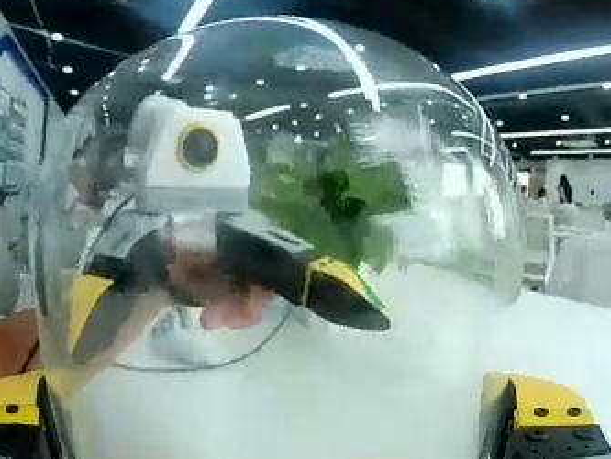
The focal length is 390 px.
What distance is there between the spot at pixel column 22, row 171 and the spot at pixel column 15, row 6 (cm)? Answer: ~220.7 cm.
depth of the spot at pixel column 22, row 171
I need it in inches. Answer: ~159.0 in.
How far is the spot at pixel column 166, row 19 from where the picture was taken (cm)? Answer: ~338.6 cm.
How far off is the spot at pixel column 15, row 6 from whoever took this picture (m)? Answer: ~2.638 m.
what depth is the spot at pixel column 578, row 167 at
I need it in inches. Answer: ~169.3 in.
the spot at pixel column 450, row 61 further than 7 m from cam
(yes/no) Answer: No.
